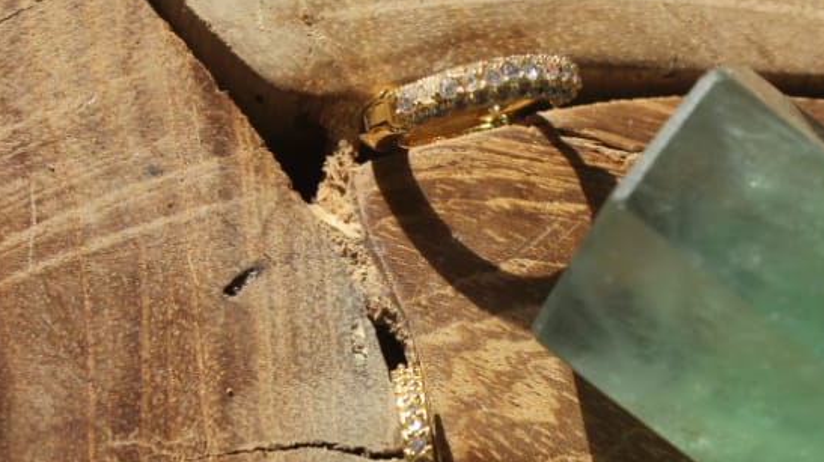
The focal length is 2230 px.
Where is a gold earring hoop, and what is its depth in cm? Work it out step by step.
Location: (467, 100)
Opposite edges: (360, 127), (579, 71)
Size in the image = sqrt((579 - 360)^2 + (127 - 71)^2) = 226 px
True size: about 1.3 cm
Depth = focal length * true size / size in the image = 2230 * 1.3 / 226 = 12.8 cm
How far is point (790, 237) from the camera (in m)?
0.125
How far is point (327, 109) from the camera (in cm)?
13.3
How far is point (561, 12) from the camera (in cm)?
13.4
